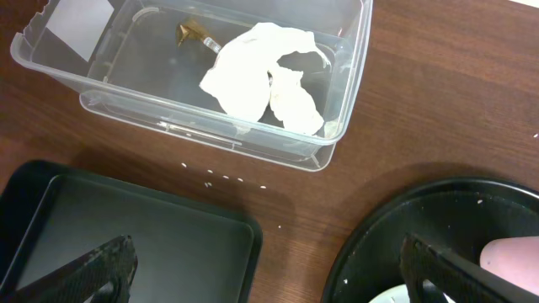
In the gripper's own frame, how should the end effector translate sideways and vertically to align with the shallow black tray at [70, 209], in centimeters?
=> The gripper should go 23.3 cm left and 12.7 cm down.
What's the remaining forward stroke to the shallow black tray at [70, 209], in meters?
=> Roughly 0.183 m.
